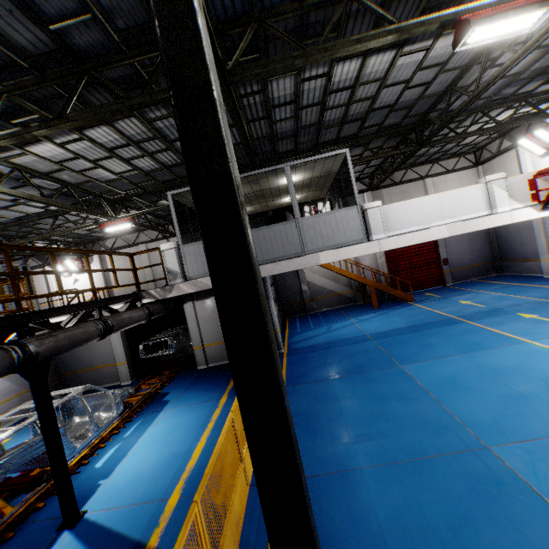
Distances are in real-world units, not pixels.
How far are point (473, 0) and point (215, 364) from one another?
48.6ft

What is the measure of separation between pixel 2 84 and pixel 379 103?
11.0 meters

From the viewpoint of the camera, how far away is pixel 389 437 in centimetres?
578

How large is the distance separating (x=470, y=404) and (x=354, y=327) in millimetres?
8368

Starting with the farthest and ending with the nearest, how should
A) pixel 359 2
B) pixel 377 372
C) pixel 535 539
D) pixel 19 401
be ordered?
pixel 19 401 → pixel 377 372 → pixel 359 2 → pixel 535 539

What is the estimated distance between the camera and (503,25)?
5379 mm

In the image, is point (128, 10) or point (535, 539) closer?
point (535, 539)

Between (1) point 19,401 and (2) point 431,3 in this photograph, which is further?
(1) point 19,401

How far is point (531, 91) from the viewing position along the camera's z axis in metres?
11.9

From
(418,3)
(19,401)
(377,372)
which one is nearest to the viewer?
(418,3)

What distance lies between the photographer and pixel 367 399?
24.4 feet

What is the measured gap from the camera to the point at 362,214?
872 cm

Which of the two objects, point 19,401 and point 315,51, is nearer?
point 315,51

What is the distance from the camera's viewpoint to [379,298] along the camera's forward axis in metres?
20.7

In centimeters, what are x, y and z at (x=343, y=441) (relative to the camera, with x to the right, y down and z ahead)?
(151, 364, 598)

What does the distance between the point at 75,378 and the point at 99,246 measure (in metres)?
11.7

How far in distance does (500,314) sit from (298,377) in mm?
9255

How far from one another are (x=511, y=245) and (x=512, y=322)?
1127 centimetres

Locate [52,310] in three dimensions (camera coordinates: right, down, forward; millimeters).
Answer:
(-4762, 764, 5895)

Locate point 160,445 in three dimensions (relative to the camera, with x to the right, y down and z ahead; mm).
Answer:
(-3052, 4595, 7371)

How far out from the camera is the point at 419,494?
4.37m

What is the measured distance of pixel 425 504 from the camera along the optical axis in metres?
4.18

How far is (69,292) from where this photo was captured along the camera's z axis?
6.37 meters
